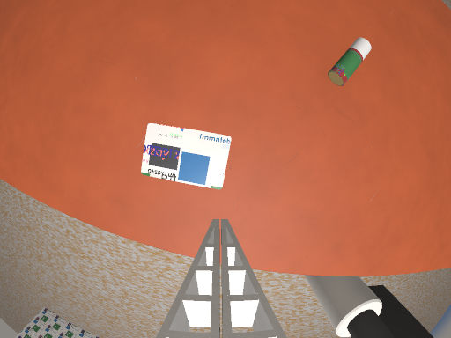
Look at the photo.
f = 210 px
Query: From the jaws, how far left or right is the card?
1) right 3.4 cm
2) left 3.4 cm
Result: 2) left 3.4 cm
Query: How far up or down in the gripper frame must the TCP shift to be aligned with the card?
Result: Up 0.5 cm
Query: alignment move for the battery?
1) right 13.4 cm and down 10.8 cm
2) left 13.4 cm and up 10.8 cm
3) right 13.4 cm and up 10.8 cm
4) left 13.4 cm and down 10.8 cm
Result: 3) right 13.4 cm and up 10.8 cm
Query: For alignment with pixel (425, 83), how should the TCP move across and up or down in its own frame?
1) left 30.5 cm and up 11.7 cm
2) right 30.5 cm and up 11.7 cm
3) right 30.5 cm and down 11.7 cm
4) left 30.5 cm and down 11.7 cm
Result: 2) right 30.5 cm and up 11.7 cm
